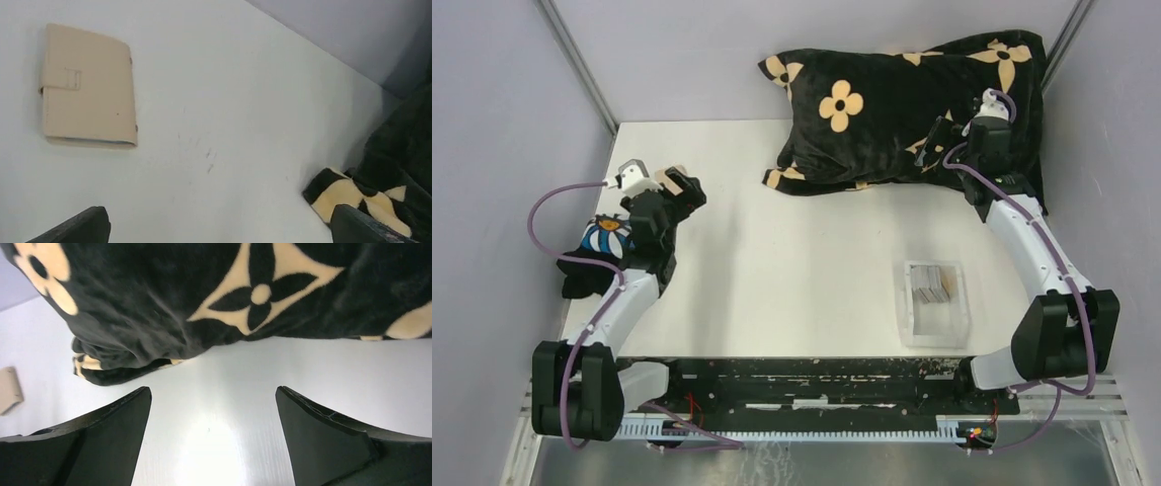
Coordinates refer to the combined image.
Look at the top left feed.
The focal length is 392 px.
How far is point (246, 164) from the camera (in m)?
0.40
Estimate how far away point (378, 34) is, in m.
0.49
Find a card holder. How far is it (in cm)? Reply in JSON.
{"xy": [88, 97], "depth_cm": 32.8}
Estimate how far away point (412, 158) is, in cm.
41.9
